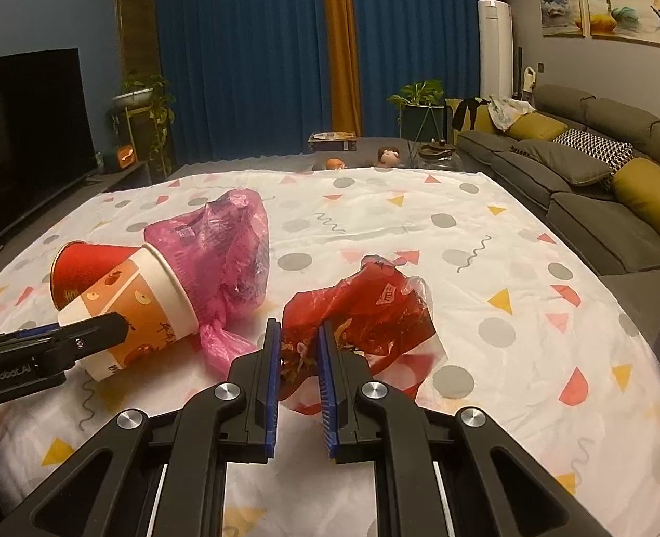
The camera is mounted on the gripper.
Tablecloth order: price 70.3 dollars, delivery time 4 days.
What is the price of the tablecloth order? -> The tablecloth order costs 70.3 dollars.
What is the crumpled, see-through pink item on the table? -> A plastic bag
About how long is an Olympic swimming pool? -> An Olympic swimming pool is 50 metres long.
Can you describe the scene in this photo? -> A robot's gripper reaches over a table with a patterned white cloth, where two paper cups and some crumpled bags and wrappers are lying. Behind the table is a living room with a grey sofa, a television, potted plants and long curtains.
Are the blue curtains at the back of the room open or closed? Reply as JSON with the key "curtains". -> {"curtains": "closed"}
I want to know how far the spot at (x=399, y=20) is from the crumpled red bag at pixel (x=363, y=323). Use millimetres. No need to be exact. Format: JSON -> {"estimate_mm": 3355}
